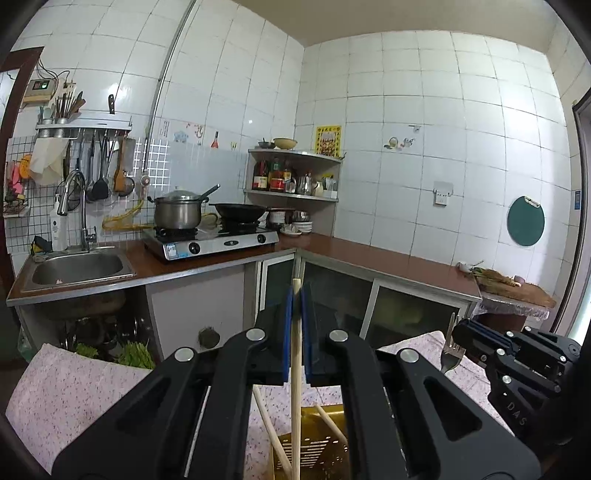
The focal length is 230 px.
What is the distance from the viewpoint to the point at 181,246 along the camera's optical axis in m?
0.887

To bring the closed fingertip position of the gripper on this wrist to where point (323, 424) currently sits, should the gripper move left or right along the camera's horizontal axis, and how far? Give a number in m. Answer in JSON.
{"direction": "right", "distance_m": 0.027}

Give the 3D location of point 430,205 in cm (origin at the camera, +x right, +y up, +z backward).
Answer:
(97.1, 22.4, -142.4)

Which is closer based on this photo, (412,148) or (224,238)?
(224,238)

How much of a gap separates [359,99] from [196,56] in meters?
1.349

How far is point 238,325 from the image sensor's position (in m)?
1.260

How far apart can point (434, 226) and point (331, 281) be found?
857 millimetres

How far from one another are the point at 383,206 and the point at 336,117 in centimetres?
88.7

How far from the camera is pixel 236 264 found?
1163 millimetres

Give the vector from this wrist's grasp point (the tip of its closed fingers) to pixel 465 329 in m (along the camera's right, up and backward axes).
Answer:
(0.133, -0.038, 0.000)

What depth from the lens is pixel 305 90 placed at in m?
1.954

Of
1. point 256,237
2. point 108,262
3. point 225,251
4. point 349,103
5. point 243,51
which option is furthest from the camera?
point 349,103

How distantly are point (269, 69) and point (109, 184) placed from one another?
1.599 meters

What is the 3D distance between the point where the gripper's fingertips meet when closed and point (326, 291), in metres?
1.316

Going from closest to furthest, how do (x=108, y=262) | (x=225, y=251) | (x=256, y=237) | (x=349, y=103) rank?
(x=108, y=262), (x=225, y=251), (x=256, y=237), (x=349, y=103)

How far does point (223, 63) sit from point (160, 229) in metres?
1.295

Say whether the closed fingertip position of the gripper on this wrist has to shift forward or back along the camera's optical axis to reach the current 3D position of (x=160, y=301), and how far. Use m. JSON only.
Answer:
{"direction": "forward", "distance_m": 0.668}

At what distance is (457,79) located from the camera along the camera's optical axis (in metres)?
1.105

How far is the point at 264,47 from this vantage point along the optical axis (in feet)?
4.941

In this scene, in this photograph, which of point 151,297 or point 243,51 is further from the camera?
point 243,51

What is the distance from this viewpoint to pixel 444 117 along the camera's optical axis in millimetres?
1254

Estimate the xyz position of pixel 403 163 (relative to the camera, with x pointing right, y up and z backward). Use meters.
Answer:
(0.810, 0.545, -1.510)

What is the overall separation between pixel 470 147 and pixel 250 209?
1.581m

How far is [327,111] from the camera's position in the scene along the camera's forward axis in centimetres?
183.8

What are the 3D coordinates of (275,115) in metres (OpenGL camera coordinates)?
(-0.175, 1.081, -1.838)

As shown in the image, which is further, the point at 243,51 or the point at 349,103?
the point at 349,103

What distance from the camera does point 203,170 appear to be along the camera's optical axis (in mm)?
1429
